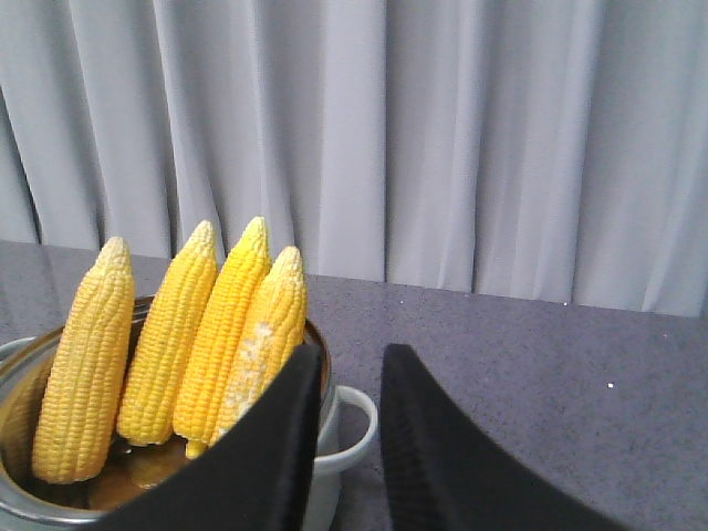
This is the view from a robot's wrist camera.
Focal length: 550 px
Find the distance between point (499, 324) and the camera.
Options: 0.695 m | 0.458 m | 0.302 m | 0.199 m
0.695 m
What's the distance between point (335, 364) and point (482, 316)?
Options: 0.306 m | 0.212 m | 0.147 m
0.212 m
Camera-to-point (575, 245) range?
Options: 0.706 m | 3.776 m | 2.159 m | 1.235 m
0.706 m
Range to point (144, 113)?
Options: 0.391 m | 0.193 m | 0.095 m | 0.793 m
0.793 m
